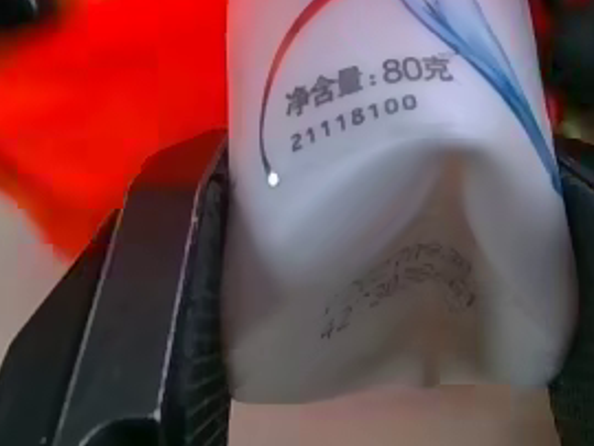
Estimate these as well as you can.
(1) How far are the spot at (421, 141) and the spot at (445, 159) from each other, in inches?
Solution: 0.1
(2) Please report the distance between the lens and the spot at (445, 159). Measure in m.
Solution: 0.067
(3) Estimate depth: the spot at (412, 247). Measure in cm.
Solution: 7.2
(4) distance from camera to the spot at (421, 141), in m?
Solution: 0.066
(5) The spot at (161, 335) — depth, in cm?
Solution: 6.4
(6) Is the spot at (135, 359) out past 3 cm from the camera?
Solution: Yep.
